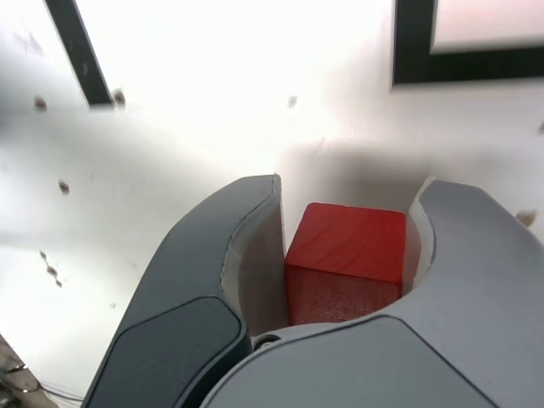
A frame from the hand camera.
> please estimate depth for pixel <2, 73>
Approx. 248 mm
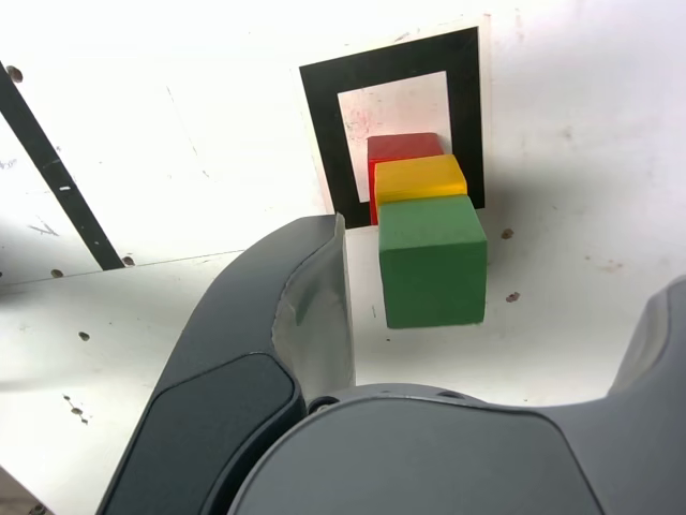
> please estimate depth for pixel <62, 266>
Approx. 323 mm
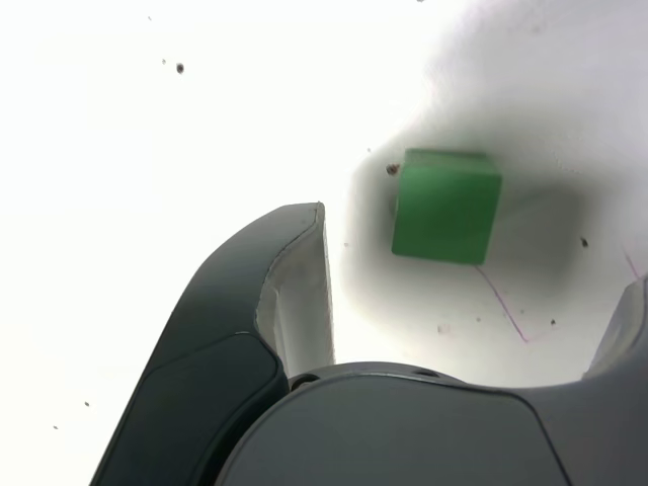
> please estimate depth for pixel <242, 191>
Approx. 222 mm
